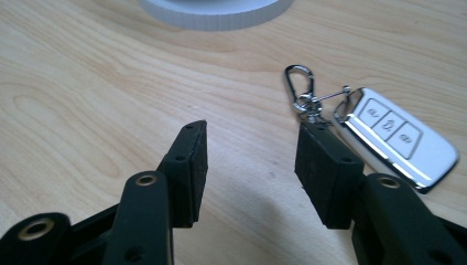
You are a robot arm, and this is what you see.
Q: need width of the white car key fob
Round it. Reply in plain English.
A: It measures about 4 cm.
